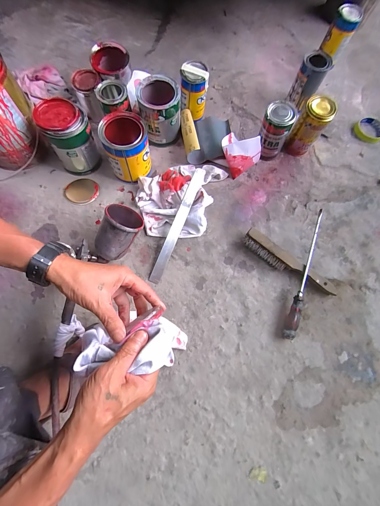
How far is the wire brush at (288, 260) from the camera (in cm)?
56.1
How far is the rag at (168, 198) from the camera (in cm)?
58.7
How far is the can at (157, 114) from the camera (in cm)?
61.0
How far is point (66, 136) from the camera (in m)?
0.508
